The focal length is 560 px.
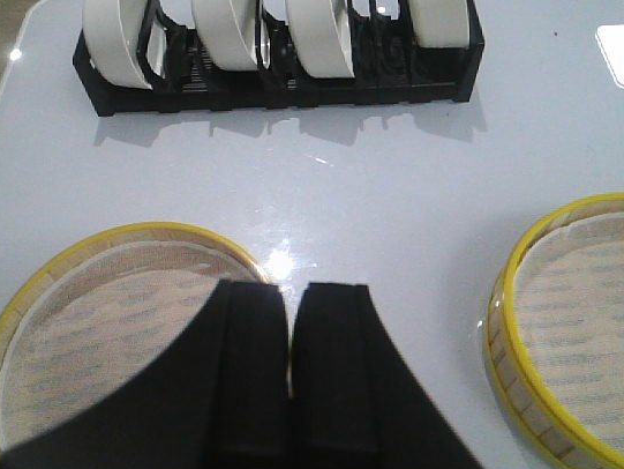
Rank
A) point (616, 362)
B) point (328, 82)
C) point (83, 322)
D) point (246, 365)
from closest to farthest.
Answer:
point (246, 365) < point (616, 362) < point (83, 322) < point (328, 82)

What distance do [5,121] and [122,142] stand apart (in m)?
0.140

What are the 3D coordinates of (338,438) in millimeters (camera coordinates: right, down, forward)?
(3, 26, 75)

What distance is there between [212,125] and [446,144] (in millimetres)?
245

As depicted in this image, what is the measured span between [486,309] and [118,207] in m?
0.350

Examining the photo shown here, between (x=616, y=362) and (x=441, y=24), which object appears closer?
(x=616, y=362)

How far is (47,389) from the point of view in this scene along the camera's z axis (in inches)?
17.02

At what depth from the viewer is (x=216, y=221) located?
1.754ft

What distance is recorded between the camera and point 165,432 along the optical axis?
0.070m

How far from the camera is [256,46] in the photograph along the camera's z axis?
1.867 ft

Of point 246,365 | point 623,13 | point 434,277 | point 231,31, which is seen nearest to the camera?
point 246,365

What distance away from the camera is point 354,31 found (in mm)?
612

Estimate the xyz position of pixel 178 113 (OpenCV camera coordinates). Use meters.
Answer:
(-0.146, -0.131, 0.606)

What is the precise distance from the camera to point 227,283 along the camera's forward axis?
113 millimetres

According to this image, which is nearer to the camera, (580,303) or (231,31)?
(580,303)

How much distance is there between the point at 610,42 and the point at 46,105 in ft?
2.091

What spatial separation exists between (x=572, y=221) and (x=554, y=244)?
24mm

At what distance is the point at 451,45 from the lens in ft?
1.786

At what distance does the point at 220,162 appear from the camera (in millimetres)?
570

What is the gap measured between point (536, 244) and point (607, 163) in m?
0.163

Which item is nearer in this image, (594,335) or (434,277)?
(594,335)

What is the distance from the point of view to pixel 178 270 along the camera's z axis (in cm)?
47.9

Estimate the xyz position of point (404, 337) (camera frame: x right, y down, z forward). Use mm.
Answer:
(75, 83, 470)
